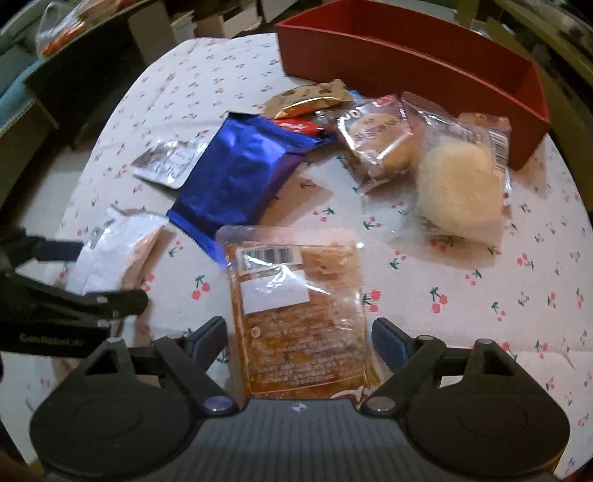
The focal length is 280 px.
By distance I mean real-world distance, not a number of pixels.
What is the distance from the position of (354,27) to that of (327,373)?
45.5 cm

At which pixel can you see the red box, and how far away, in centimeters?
(408, 74), 19.3 centimeters

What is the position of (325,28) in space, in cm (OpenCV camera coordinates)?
(3.4, -29.9, 26.5)

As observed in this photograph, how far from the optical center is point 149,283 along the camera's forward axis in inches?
7.08

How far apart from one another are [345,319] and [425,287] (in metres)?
0.068

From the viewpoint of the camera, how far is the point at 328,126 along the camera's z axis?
0.202 m

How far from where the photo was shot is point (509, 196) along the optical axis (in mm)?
179

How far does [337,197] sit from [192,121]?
0.592 feet

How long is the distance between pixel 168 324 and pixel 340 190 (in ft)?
0.506

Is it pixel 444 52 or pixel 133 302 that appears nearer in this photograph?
pixel 133 302

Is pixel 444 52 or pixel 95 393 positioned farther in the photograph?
pixel 444 52

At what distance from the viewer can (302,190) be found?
202mm

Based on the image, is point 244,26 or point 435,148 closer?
point 435,148

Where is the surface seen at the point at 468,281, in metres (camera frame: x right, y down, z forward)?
(0.115, 0.015, 0.162)

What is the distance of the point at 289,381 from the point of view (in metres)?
0.121

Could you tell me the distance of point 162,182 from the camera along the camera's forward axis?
7.97 inches

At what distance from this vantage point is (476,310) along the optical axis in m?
0.153

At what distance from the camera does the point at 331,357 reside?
12.6 cm
